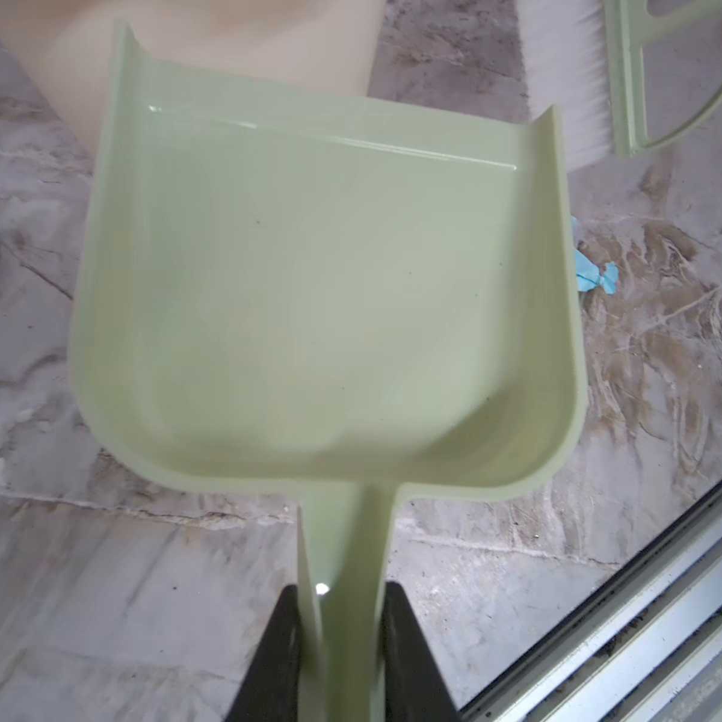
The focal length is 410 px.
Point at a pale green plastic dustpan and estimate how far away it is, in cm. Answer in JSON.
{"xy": [316, 299], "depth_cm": 11.9}
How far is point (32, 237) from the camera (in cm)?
29.4
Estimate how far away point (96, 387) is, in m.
0.088
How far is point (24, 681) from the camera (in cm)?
24.4
